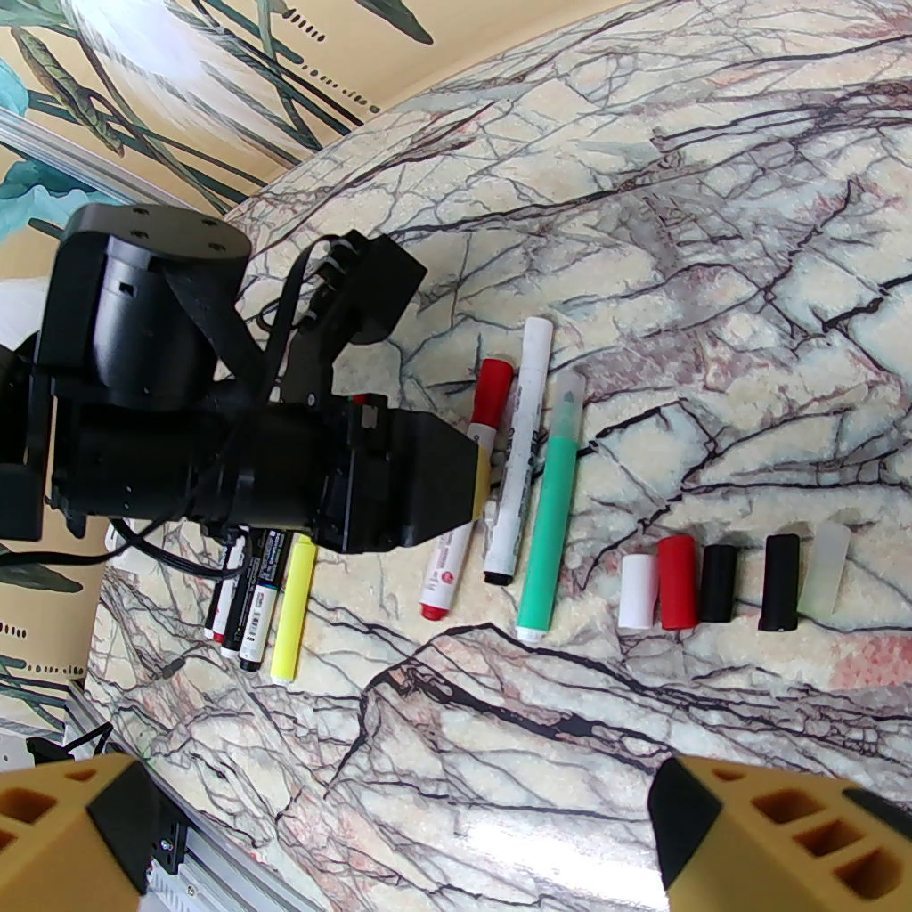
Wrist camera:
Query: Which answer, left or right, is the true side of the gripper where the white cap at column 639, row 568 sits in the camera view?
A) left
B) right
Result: B
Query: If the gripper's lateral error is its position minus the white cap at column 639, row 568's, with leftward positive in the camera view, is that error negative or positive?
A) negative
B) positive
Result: B
